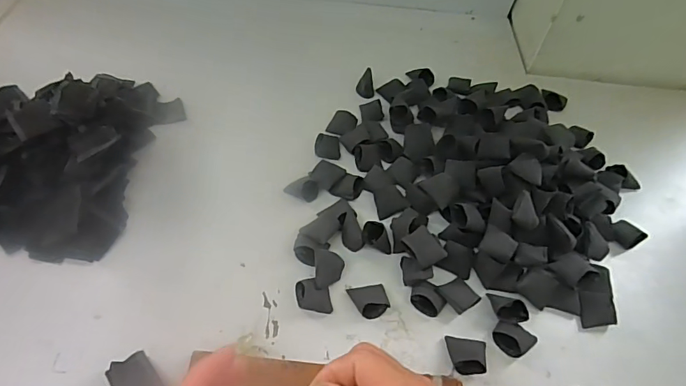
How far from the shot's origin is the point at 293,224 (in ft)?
1.796

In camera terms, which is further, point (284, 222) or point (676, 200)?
point (676, 200)

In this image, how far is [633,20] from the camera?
0.717 metres

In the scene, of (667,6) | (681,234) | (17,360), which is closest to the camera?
(17,360)

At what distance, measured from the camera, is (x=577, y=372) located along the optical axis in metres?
0.483

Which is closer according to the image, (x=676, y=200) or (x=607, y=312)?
(x=607, y=312)

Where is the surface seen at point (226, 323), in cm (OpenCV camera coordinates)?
(-12.8, 14.2, 47.3)

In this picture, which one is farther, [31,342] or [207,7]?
[207,7]

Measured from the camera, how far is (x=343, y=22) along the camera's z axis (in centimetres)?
83.5

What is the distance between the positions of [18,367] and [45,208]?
0.181m

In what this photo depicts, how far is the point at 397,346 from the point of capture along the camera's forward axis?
0.476 m

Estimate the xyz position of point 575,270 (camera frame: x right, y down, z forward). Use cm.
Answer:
(25.6, 8.6, 49.7)

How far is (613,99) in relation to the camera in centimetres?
75.6

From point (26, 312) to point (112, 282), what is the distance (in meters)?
0.089

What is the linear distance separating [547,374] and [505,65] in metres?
0.510

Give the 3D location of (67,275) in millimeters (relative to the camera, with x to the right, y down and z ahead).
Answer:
(-315, 94, 485)

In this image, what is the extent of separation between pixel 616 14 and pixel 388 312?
598 millimetres

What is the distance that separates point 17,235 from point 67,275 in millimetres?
88

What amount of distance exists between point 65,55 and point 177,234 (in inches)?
15.63

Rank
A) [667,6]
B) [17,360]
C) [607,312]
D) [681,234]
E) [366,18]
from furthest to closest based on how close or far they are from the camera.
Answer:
1. [366,18]
2. [667,6]
3. [681,234]
4. [607,312]
5. [17,360]

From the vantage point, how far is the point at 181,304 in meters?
0.483

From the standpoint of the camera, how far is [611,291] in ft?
1.763

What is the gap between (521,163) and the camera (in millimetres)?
550
